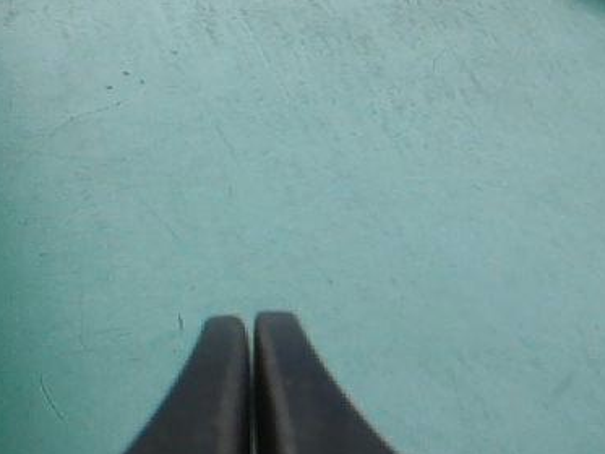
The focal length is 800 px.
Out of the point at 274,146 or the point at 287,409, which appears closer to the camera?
the point at 287,409

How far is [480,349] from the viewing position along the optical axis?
32.1cm

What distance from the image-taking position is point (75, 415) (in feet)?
0.92

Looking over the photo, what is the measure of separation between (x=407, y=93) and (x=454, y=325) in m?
0.14

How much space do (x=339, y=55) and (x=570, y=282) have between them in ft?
0.54

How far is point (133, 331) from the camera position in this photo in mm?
303

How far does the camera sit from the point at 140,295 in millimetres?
314

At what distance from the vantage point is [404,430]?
0.966ft

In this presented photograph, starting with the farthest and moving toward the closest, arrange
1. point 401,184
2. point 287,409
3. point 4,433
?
point 401,184
point 4,433
point 287,409

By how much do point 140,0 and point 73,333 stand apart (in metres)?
0.21

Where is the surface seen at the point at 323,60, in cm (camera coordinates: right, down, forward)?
(1.1, -8.9, 42.3)

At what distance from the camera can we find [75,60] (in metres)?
0.40

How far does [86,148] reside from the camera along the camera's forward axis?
1.177 ft

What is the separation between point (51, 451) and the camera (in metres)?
0.27

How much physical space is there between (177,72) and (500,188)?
0.550 ft

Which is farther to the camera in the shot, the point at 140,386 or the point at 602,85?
the point at 602,85

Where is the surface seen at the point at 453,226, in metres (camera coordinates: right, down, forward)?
(0.066, -0.001, 0.360)

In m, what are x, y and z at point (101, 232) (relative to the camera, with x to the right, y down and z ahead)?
(-0.084, 0.002, 0.331)

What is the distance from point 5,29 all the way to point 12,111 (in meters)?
0.06

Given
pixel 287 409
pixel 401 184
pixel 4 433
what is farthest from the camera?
pixel 401 184

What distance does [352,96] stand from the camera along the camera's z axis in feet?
1.33

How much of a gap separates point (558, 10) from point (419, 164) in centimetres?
17.0

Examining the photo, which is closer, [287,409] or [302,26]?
[287,409]
